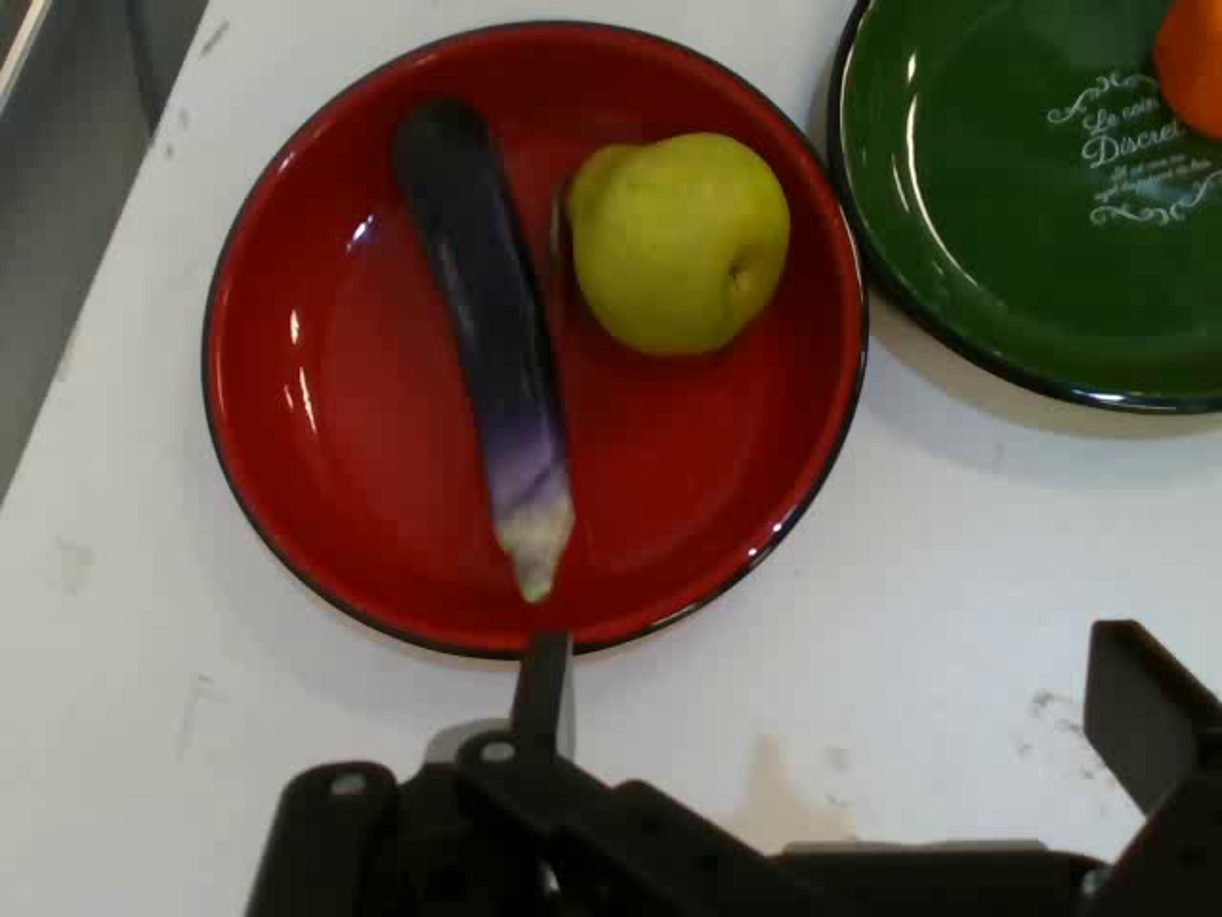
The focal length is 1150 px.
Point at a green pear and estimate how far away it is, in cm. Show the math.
Position in the image: (680, 239)
Endpoints: (573, 265), (789, 227)
Size in pixels = √((789 - 573)² + (265 - 227)²) = 219 px
Physical size ≈ 7.6 cm
Depth = focal length · physical size / size in pixels = 1150 · 7.6 / 219 = 39.9 cm
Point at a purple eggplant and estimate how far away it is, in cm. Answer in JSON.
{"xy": [485, 342], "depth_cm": 41.4}
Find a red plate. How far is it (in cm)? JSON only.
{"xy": [342, 478], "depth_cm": 44.3}
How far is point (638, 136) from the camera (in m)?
0.462
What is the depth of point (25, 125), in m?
0.627
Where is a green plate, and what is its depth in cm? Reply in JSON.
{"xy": [993, 213], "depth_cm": 43.4}
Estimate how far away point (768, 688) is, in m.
0.408
